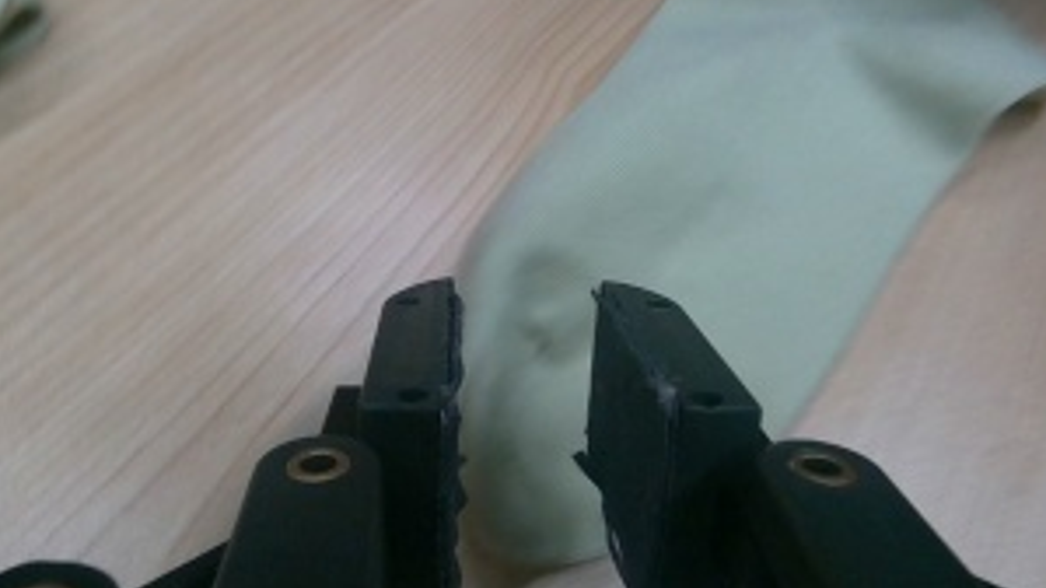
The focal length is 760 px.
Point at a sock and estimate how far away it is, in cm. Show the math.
Position in the image: (764, 166)
Opposite edges: (566, 120), (841, 348)
Size in pixels = sqrt((841 - 566)^2 + (348 - 120)^2) = 357 px
True size ≈ 7.1 cm
Depth = focal length * true size / size in pixels = 760 * 7.1 / 357 = 15.1 cm
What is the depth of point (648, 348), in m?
0.085
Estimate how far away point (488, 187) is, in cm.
15.5
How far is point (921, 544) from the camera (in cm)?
6.1
